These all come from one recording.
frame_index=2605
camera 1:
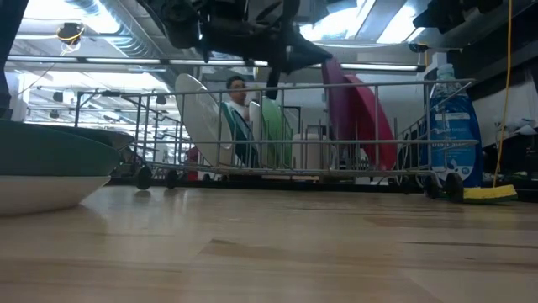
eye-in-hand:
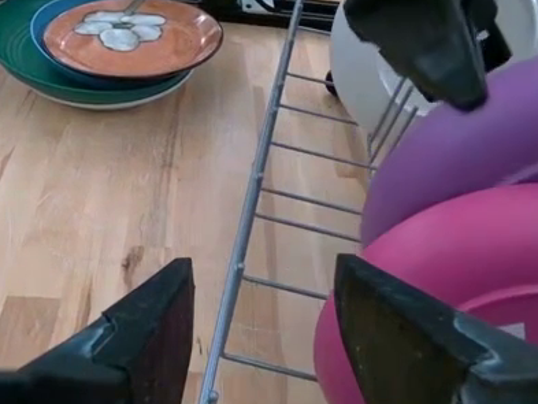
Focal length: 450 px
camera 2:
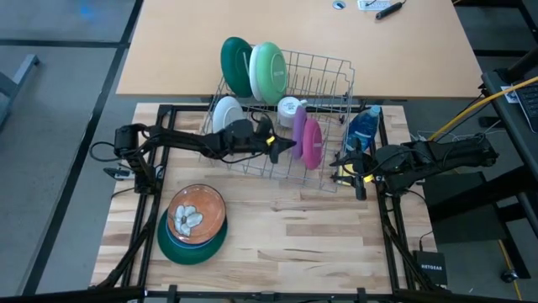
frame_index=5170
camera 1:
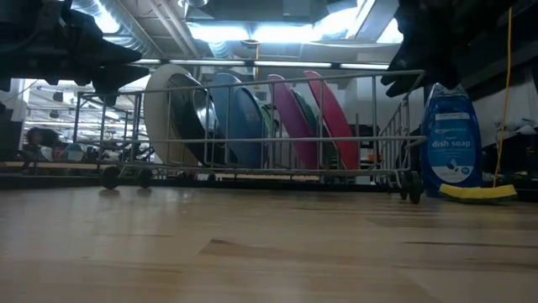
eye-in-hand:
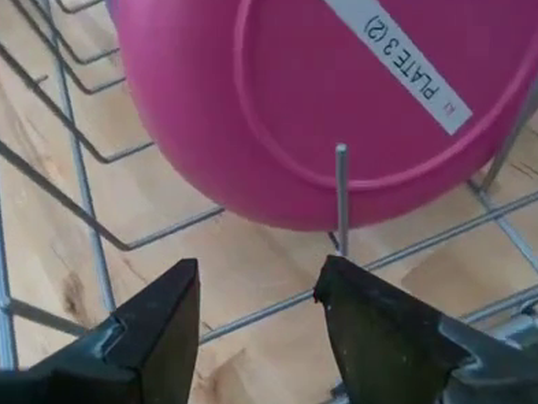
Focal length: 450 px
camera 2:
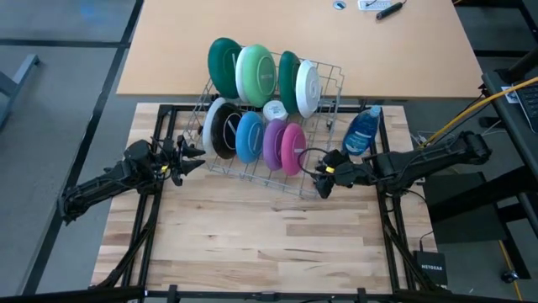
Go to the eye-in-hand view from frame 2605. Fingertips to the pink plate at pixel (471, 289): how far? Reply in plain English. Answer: The distance from the fingertips to the pink plate at pixel (471, 289) is 123 millimetres.
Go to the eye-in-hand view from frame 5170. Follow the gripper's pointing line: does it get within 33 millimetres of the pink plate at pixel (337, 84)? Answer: No.
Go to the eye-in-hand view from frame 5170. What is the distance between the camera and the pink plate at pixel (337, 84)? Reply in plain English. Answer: From where the picture was taken, the pink plate at pixel (337, 84) is about 155 millimetres away.
